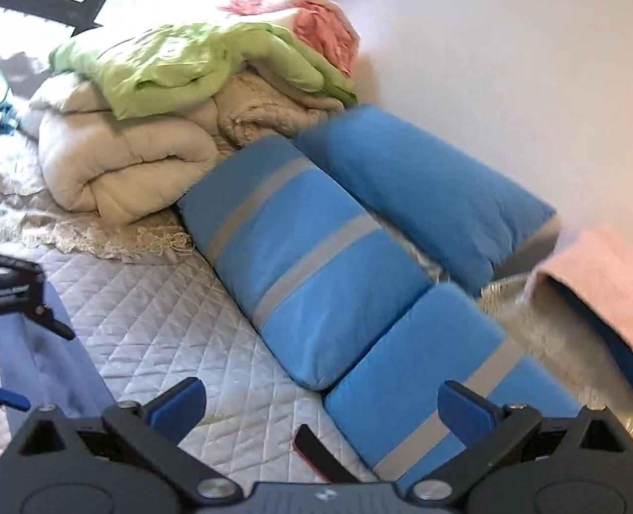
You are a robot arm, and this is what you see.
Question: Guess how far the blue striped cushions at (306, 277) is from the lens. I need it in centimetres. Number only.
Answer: 72.5

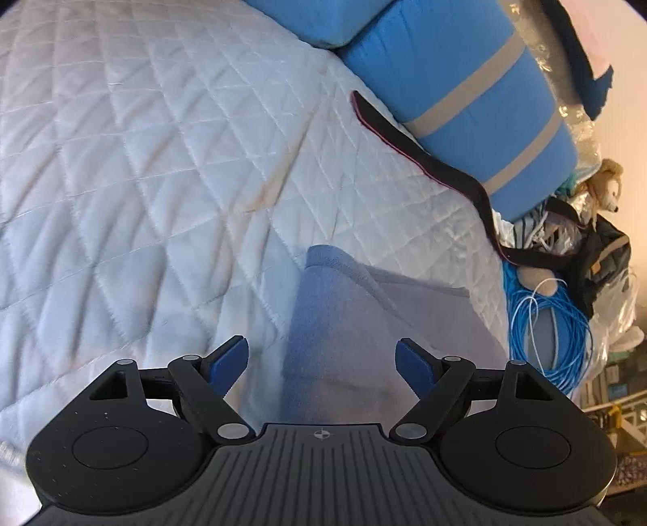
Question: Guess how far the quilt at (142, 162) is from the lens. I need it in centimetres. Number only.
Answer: 15.9

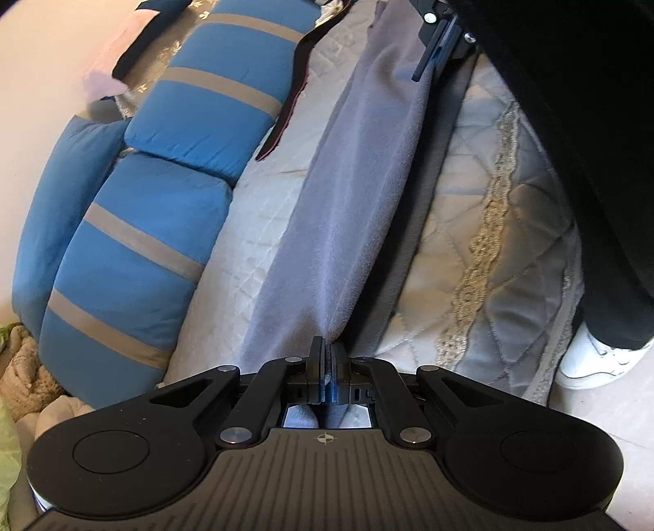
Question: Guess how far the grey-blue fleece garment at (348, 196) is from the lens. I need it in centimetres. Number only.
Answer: 19.5

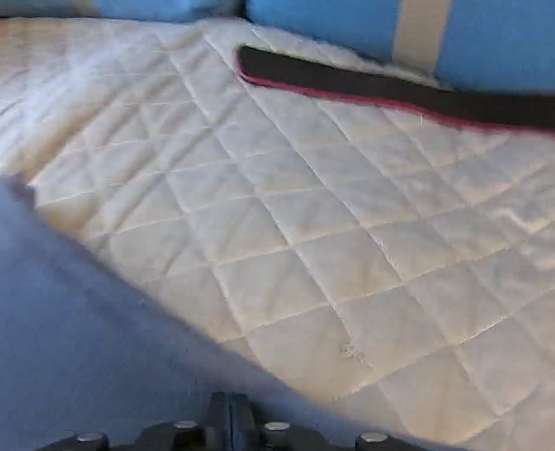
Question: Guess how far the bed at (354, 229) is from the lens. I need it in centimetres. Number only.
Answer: 25.7

